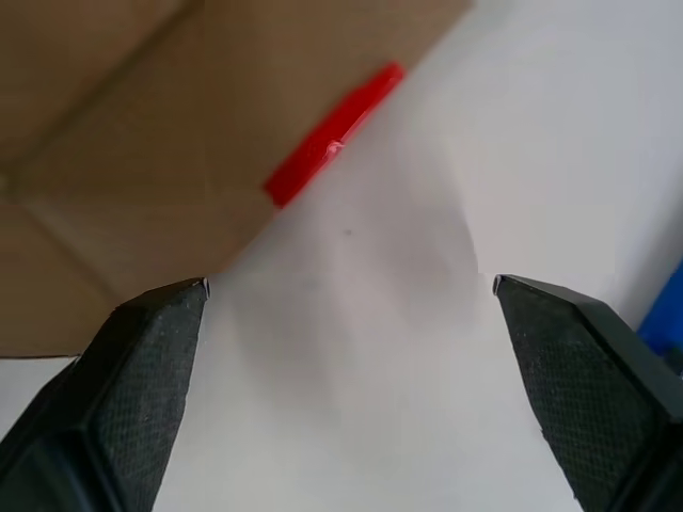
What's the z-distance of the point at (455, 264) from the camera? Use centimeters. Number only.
11.9
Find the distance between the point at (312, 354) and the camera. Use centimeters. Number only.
11.3
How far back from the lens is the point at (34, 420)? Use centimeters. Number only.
5.6
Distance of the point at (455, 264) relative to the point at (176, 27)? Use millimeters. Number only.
102
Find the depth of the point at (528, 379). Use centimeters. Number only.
8.7
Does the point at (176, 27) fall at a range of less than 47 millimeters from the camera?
No
